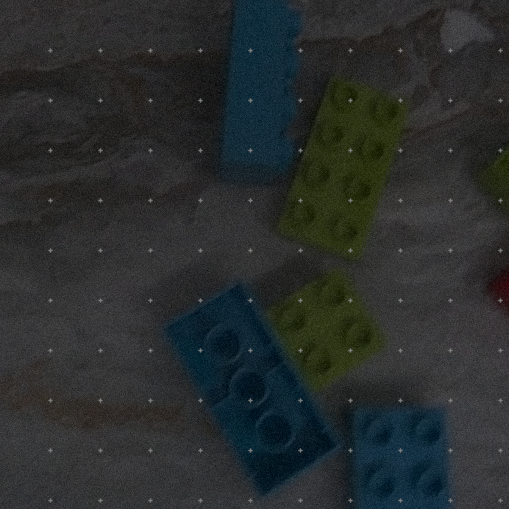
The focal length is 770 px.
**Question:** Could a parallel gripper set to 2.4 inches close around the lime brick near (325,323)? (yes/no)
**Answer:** Yes.

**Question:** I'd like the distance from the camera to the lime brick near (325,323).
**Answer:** Looks like 10.2 inches.

